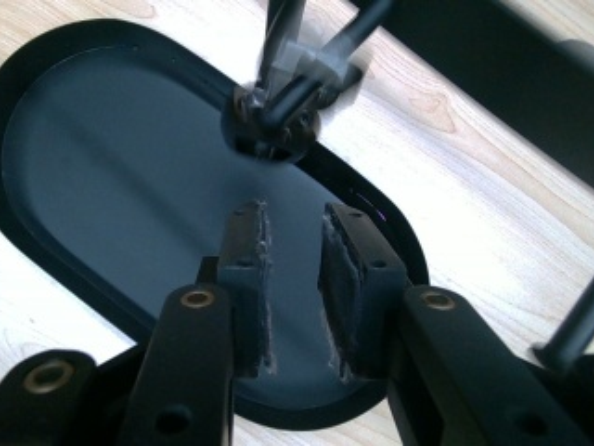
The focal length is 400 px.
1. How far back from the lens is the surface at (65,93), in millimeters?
approx. 251 millimeters
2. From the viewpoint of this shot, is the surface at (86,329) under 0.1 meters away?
no
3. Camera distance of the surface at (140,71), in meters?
approx. 0.257 meters
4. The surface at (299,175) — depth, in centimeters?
approx. 26.6 centimeters
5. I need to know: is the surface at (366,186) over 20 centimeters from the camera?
yes
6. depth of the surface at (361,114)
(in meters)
approx. 0.279 meters
